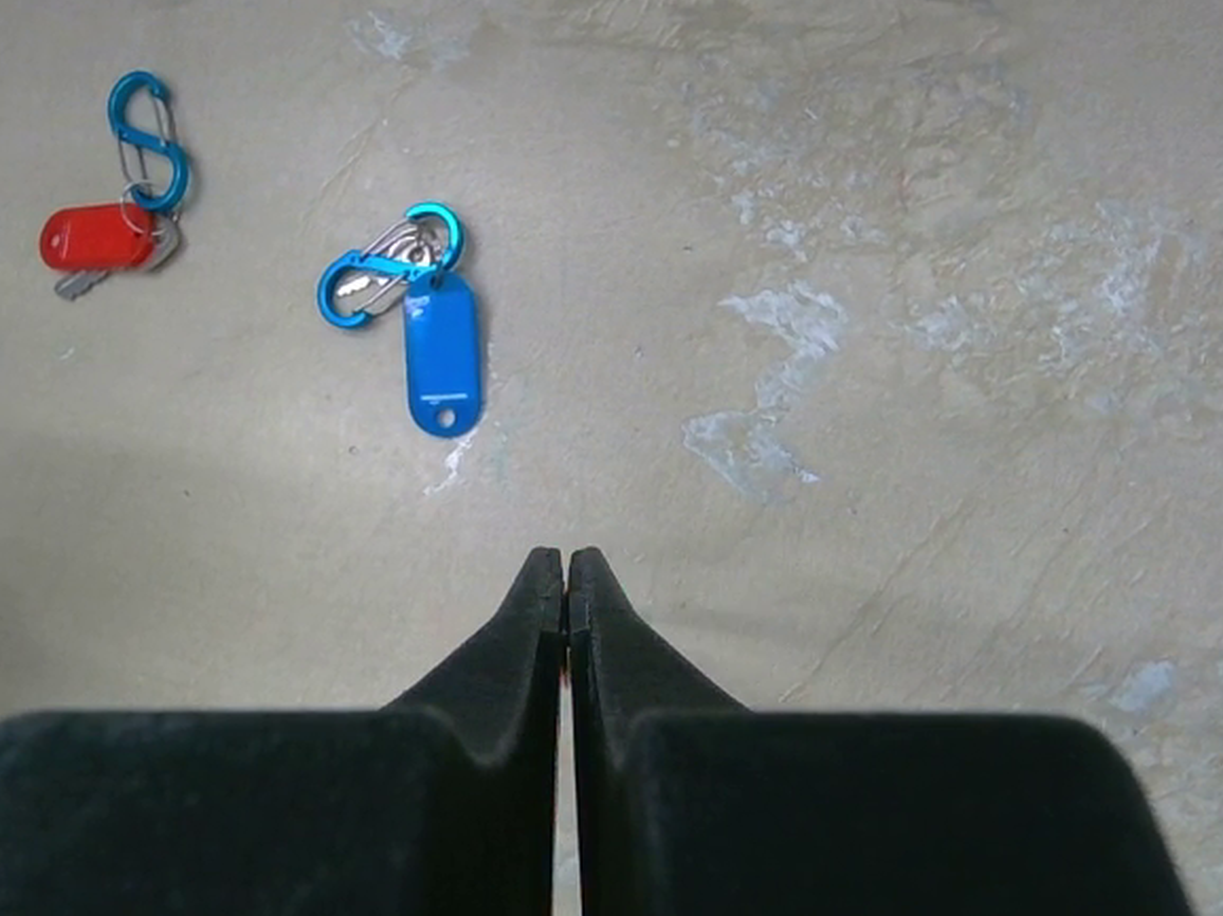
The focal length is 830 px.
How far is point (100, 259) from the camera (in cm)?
27.9
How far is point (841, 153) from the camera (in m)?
0.225
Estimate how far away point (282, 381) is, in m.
0.265
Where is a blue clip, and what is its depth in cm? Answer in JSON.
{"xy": [161, 142], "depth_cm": 27.3}
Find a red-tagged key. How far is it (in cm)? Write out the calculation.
Pixel: (100, 237)
Edges: (97, 206), (97, 269)
Span in pixels = 269 - 206 = 63 px
Physical span ~ 2.2 cm
Depth = focal length * physical span / span in pixels = 830 * 2.2 / 63 = 29.0 cm
